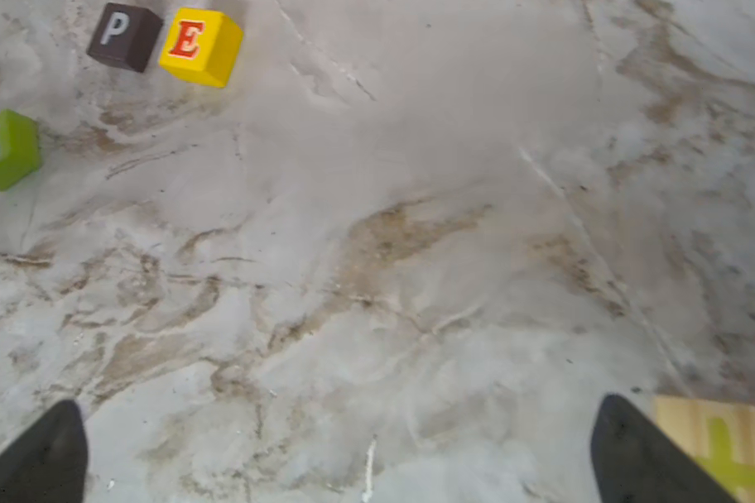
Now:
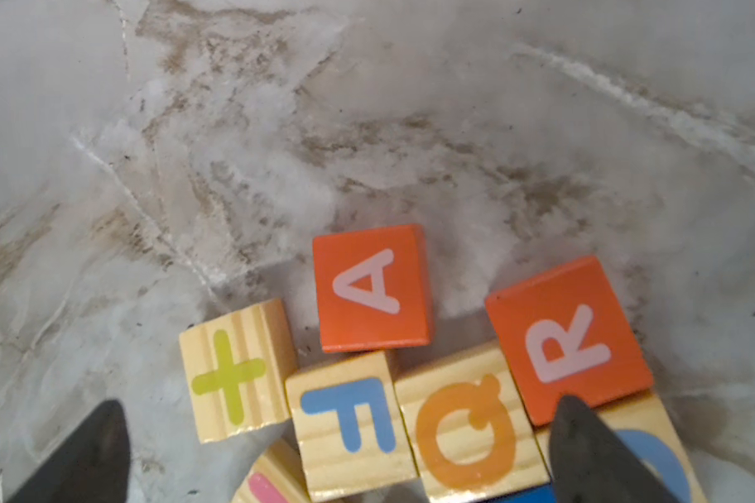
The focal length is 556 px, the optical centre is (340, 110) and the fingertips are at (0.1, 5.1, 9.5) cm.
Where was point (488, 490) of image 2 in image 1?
out of view
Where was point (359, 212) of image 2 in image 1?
out of view
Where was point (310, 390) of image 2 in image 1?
out of view
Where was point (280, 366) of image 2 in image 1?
out of view
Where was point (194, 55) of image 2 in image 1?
[689, 114]
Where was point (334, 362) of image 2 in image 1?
out of view
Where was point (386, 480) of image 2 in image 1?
out of view
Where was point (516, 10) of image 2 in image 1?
out of view
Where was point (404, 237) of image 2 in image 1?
out of view
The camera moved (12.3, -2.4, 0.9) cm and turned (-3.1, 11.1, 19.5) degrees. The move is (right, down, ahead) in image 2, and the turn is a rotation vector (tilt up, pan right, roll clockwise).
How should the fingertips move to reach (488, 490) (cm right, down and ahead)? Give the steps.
Match in image 1: out of view, so can't triangulate
Estimated depth ≈ 13.4 cm
Right of the camera ≈ 3.6 cm
Down from the camera ≈ 8.5 cm
Offset = (right, down, depth) − fingertips = (3.6, 8.5, 13.4) − (0.1, 5.1, 9.5) = (3.5, 3.4, 3.9) cm
Between the fingers? no
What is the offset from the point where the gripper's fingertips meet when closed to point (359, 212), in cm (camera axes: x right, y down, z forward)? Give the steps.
Match in image 1: out of view, so can't triangulate
Estimated depth ≈ 17.0 cm
Right of the camera ≈ 0.6 cm
Down from the camera ≈ 2.9 cm
Offset = (right, down, depth) − fingertips = (0.6, 2.9, 17.0) − (0.1, 5.1, 9.5) = (0.5, -2.2, 7.5) cm
Between the fingers? no
